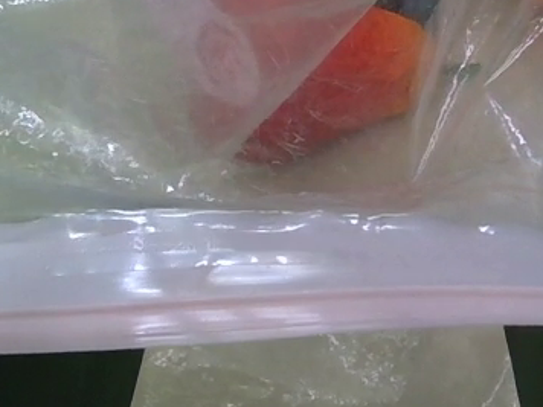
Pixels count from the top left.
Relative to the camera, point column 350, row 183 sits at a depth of 20.8 cm.
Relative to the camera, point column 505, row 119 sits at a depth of 20.7 cm.
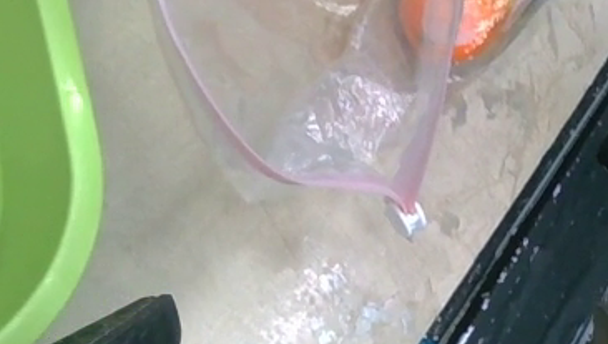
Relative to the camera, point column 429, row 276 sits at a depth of 34.8 cm.
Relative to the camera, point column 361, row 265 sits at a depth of 33.2 cm.
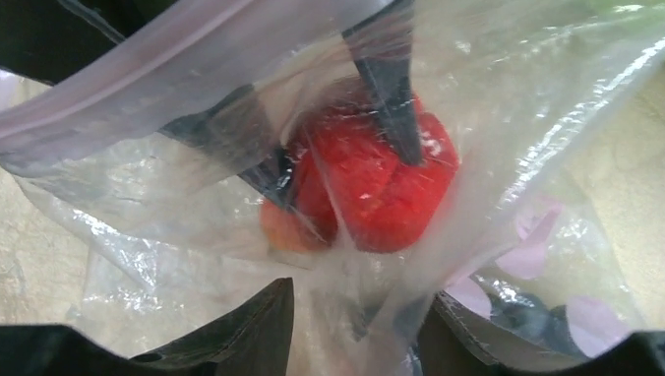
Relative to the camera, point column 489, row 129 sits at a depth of 19.1 cm.
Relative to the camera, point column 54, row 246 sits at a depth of 20.3 cm.
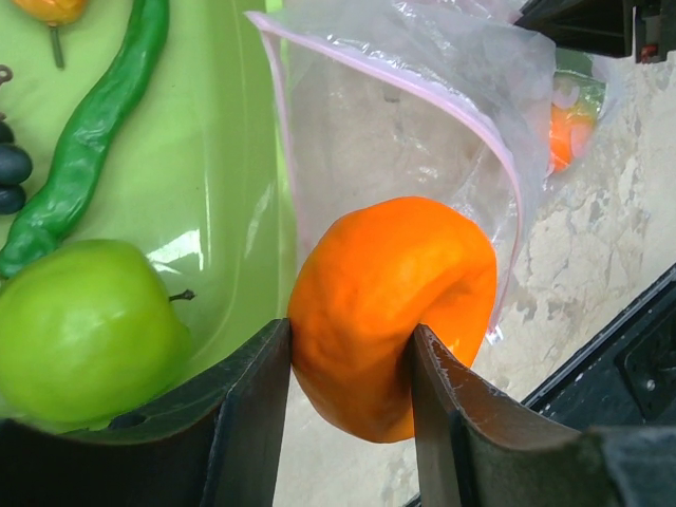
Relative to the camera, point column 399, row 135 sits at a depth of 32.7 cm.
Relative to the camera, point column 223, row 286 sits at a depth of 27.3 cm.
